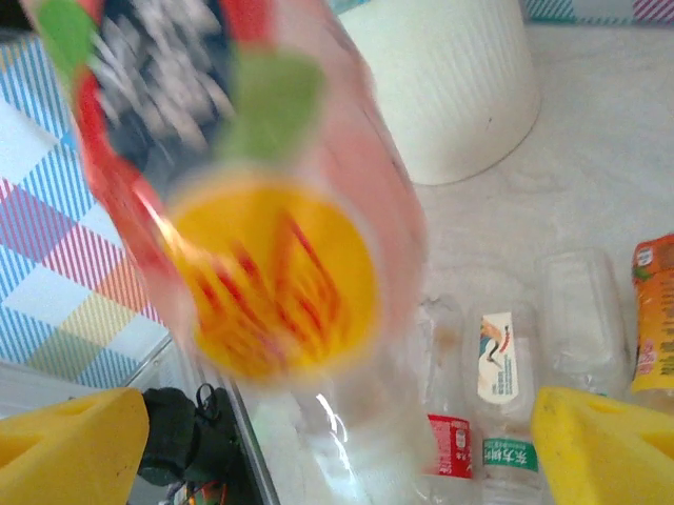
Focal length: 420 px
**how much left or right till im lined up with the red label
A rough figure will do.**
For the fingers to line up with the red label, the hand should shift 10 cm to the right.

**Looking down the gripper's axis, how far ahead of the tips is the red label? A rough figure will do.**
Depth-wise, along the approach, the red label lies in front of the fingers by 17 cm.

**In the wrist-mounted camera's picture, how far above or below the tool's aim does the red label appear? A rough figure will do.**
In the gripper frame, the vertical correction needed to align with the red label is 21 cm down.

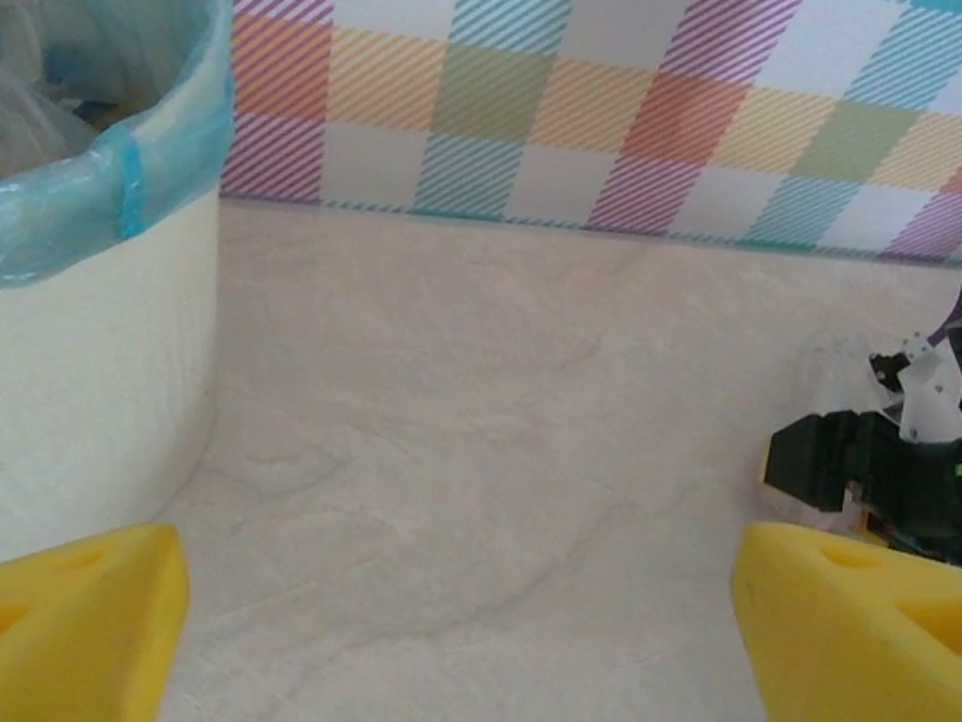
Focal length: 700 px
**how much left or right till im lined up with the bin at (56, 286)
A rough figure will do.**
For the fingers to line up with the bin, the hand should shift 13 cm to the left.

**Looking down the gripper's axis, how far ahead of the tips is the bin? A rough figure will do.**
Depth-wise, along the approach, the bin lies in front of the fingers by 13 cm.

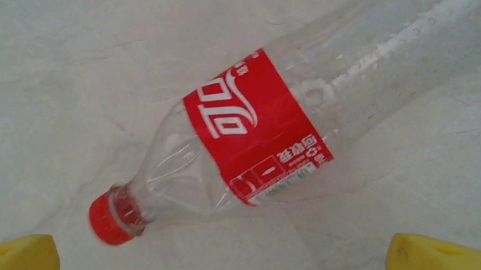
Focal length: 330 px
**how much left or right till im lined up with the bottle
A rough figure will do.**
For the fingers to line up with the bottle, the hand should shift 3 cm to the right.

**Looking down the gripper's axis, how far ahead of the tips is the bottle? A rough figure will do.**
Depth-wise, along the approach, the bottle lies in front of the fingers by 6 cm.

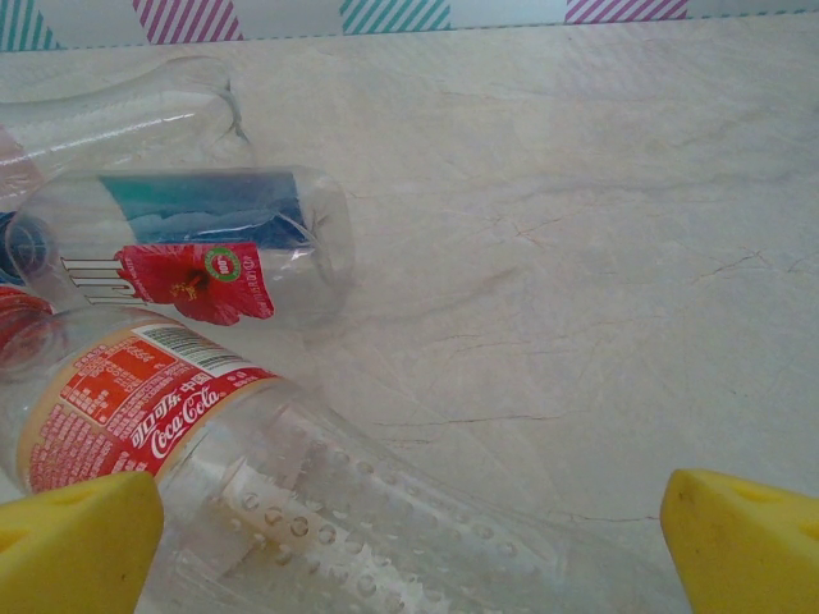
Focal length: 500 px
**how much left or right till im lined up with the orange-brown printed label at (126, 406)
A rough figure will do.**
For the fingers to line up with the orange-brown printed label at (126, 406), the hand should shift 7 cm to the left.

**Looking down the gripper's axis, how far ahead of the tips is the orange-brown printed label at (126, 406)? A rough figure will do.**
Depth-wise, along the approach, the orange-brown printed label at (126, 406) lies in front of the fingers by 3 cm.

